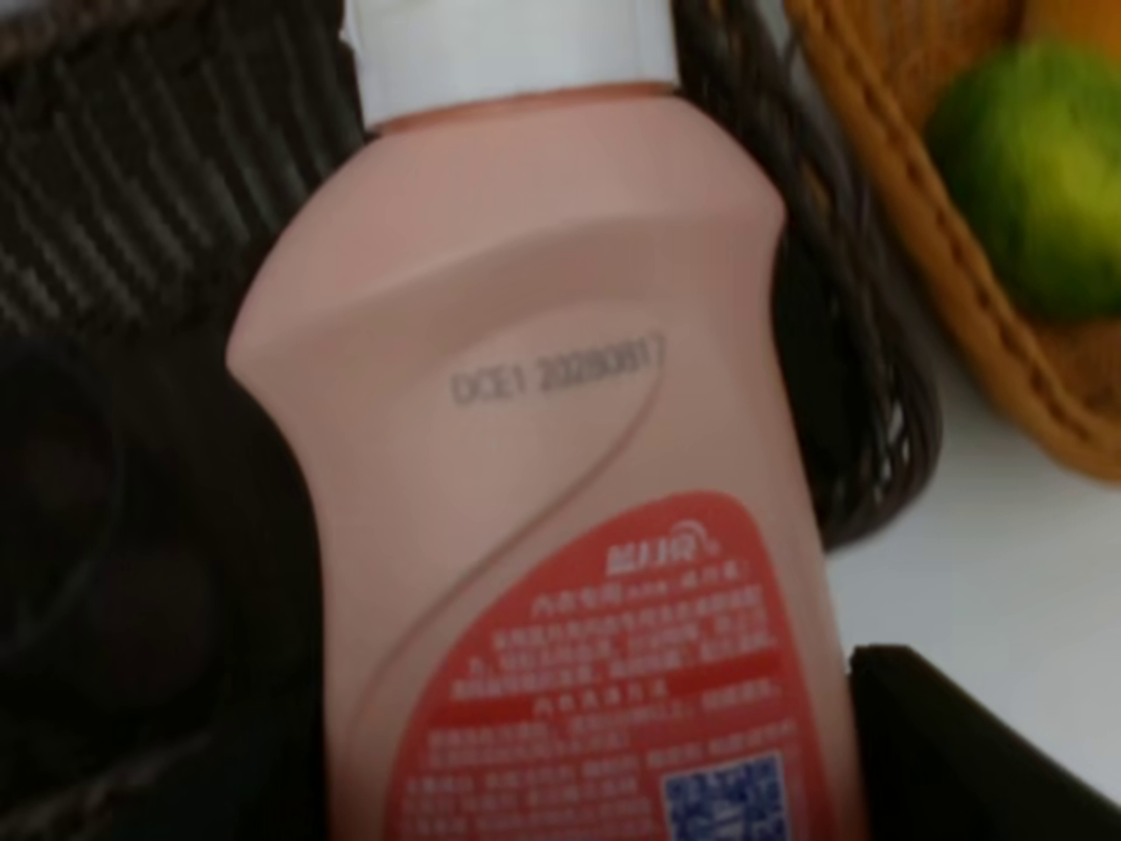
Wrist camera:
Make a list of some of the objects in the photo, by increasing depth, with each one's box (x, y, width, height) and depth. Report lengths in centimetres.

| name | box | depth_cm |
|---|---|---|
| dark brown wicker basket | [0, 0, 941, 841] | 30.3 |
| orange wicker basket | [786, 0, 335, 480] | 34.9 |

